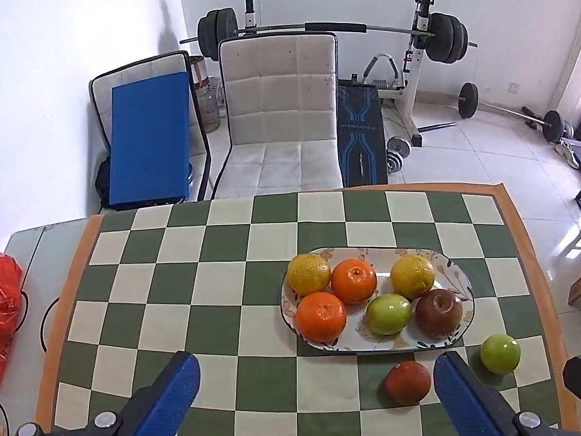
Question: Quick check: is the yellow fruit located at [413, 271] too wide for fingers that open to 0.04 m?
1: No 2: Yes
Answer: 2

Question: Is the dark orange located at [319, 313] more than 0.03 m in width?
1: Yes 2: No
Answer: 1

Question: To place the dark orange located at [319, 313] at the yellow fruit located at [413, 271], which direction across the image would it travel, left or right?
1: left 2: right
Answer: 2

